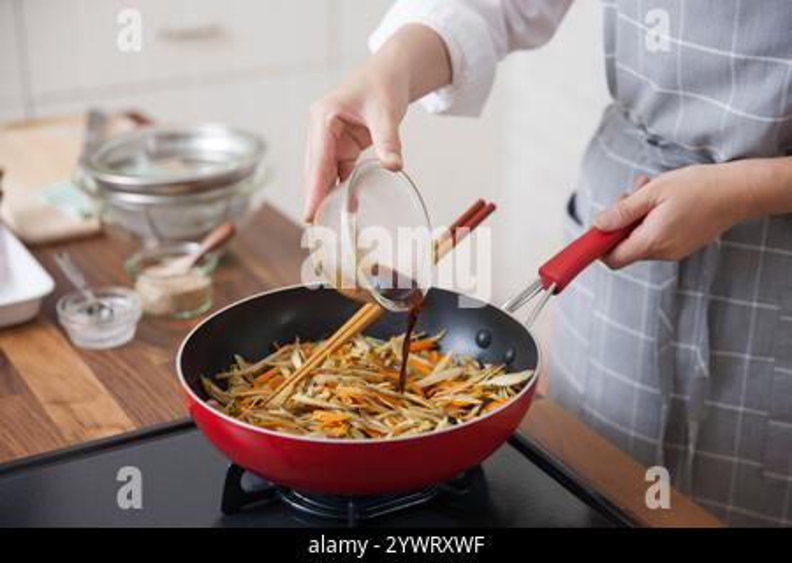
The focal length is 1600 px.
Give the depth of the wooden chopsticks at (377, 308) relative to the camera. around 129 cm
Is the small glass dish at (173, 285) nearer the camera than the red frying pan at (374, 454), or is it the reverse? the red frying pan
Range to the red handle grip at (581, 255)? around 125 cm
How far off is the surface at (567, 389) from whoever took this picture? around 161 cm
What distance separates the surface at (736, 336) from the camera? around 144 cm
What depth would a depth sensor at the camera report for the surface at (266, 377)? around 126 cm
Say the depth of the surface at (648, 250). around 128 cm
